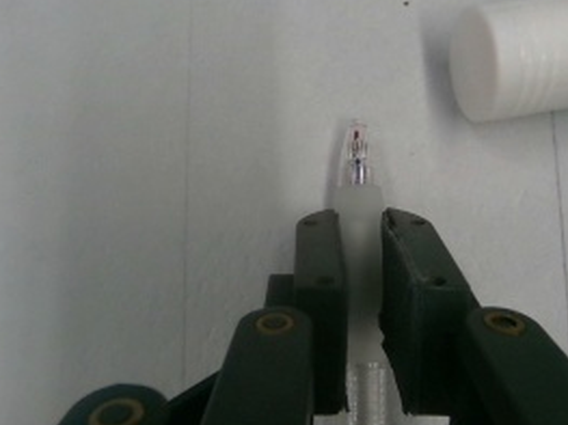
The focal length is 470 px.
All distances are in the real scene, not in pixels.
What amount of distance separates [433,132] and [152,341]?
0.085 m

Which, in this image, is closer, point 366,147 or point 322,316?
point 322,316

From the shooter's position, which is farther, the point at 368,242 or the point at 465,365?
the point at 368,242

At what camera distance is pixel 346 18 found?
12.1cm

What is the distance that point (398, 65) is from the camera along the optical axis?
11.9 cm

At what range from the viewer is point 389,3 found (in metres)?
0.121

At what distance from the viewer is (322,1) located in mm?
122

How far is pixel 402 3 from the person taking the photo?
4.78 inches

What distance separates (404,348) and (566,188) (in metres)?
0.069

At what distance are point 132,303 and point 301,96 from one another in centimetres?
6.5

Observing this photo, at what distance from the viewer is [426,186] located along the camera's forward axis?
0.376 ft

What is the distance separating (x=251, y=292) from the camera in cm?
11.3

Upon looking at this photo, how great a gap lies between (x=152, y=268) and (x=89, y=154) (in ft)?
0.106

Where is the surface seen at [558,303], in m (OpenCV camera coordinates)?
(0.067, 0.022, 0.109)

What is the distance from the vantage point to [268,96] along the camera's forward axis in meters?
0.119

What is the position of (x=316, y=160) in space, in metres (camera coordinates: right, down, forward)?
(0.008, -0.013, 0.117)

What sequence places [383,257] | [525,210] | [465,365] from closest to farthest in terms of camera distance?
[465,365], [383,257], [525,210]
